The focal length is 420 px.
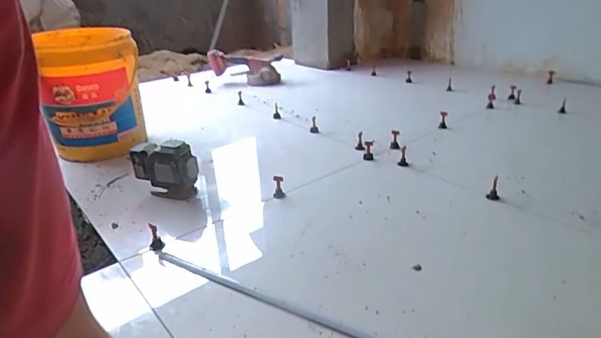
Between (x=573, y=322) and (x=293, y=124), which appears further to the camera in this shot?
(x=293, y=124)

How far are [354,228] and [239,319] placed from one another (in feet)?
1.13

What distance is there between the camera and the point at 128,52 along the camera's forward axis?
4.161 feet

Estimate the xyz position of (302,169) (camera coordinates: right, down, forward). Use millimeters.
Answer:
(7, 2, 1495)

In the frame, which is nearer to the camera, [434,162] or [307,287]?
[307,287]

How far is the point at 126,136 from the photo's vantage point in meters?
1.31

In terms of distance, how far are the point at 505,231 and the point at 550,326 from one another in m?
0.24

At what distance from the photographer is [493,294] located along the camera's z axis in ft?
2.22

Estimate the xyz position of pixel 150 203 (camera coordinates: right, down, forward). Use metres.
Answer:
(-0.365, 0.085, 1.022)

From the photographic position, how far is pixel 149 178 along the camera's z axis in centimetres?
106.6

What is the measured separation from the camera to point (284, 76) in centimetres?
229.3

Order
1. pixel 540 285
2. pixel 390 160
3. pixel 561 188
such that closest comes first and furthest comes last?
1. pixel 540 285
2. pixel 561 188
3. pixel 390 160

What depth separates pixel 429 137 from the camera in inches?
53.36

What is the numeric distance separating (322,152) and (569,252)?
81.3 cm

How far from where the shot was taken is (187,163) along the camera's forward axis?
1.02 meters

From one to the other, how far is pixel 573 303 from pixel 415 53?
178.7 centimetres

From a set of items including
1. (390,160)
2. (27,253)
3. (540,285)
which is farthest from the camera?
(390,160)

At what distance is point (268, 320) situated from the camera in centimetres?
66.8

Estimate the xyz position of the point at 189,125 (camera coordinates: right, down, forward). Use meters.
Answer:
(-0.411, -0.161, 1.565)

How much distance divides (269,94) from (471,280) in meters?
1.45

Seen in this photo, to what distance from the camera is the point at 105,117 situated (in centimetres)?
126.5

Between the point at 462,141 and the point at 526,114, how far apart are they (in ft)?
1.00

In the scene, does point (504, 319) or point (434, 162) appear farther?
point (434, 162)
